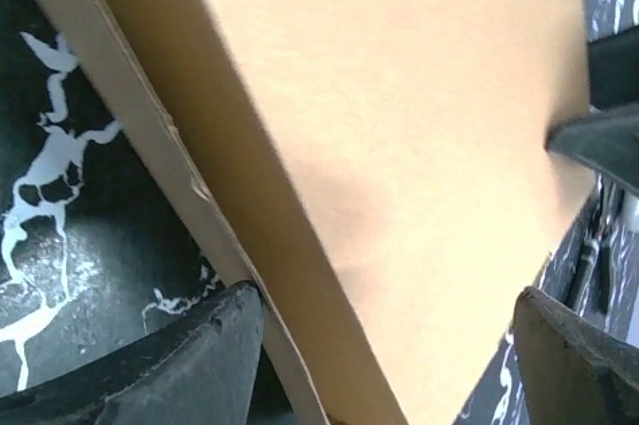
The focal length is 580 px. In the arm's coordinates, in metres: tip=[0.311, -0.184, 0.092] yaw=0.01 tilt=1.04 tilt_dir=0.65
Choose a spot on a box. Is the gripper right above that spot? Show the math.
Box: pixel (328, 42)
Where the gripper would land: (338, 279)
Error right in the picture ≈ -0.001 m
Error up in the picture ≈ 0.061 m
Picture right, in the arm's axes = (cos(yaw), sin(yaw)) = (cos(0.01), sin(0.01)) = (1.000, 0.010)
Picture up, in the arm's axes = (-sin(yaw), cos(yaw)) = (-0.010, 1.000)
Move = error right × picture right + error up × picture up = -0.001 × (1.000, 0.010) + 0.061 × (-0.010, 1.000) = (-0.002, 0.061) m
Goal = tip + move = (0.311, -0.184) + (-0.002, 0.061) = (0.309, -0.123) m
Length of the move = √((-0.002)² + 0.061²) = 0.061 m
Lined up (within 0.02 m)? 0.061 ≥ 0.02, so no
